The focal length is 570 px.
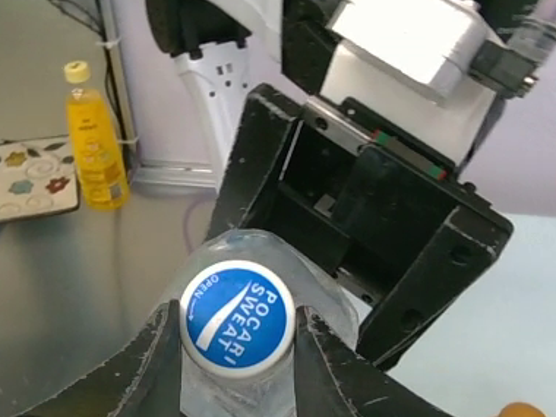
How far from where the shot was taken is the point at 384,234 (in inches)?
9.45

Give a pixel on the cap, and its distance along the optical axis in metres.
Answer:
(236, 318), 0.131 metres

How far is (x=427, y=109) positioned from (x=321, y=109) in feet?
0.138

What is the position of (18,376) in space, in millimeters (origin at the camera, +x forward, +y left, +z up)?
(631, 300, -194)

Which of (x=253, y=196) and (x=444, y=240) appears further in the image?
(x=253, y=196)

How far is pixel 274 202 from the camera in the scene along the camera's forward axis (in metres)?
0.261

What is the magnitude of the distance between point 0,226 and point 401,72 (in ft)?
2.640

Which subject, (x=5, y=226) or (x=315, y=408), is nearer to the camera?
(x=315, y=408)

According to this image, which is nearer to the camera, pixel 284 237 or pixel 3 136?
pixel 284 237

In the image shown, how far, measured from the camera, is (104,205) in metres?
0.852

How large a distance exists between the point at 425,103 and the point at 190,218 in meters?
0.672

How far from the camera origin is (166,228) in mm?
836

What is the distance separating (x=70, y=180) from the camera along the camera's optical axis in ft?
2.920

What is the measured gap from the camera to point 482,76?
17.7 cm

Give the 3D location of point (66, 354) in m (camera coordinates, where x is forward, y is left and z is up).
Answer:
(0.657, 0.252, -0.174)

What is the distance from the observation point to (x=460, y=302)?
28.69 inches

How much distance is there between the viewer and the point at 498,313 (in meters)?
0.714
